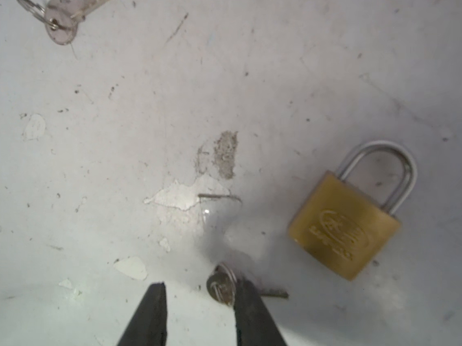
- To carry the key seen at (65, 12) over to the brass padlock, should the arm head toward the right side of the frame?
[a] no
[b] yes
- [b]
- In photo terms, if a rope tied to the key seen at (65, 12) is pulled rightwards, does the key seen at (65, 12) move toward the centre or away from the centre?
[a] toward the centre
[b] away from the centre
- [a]
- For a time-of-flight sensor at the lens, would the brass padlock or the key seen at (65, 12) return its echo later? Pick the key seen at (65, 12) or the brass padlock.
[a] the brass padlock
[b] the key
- [b]
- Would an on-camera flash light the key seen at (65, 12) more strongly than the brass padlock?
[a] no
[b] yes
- [a]
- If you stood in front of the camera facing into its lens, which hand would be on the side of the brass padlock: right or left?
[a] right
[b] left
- [b]
